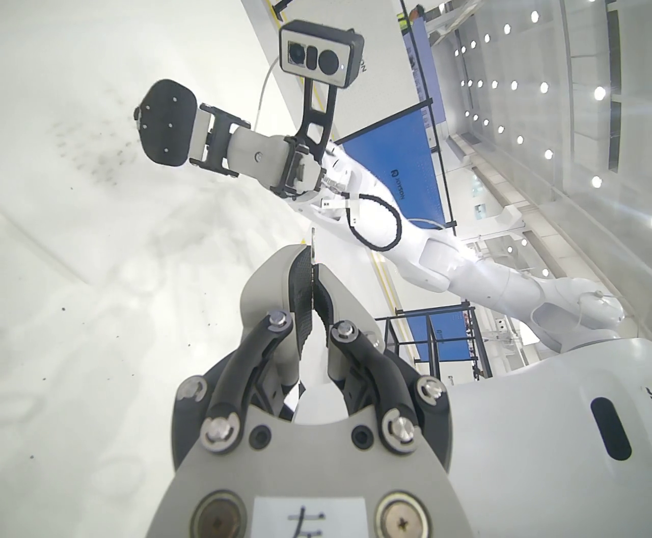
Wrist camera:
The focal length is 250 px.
> how far is it the spot at pixel (527, 201) to the spot at pixel (521, 223)
Answer in cm. Format: JSON
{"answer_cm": 55}
> Need depth of the spot at pixel (84, 34) from the camera. Answer in cm. Format: JSON
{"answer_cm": 21}
> From the camera's point of view, which is nearer: the spot at pixel (527, 201) or the spot at pixel (391, 118)? Format: JSON
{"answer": "spot at pixel (391, 118)"}
> In this picture, how far from the camera is the spot at pixel (521, 223)? Answer in cm. Format: JSON
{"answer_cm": 516}
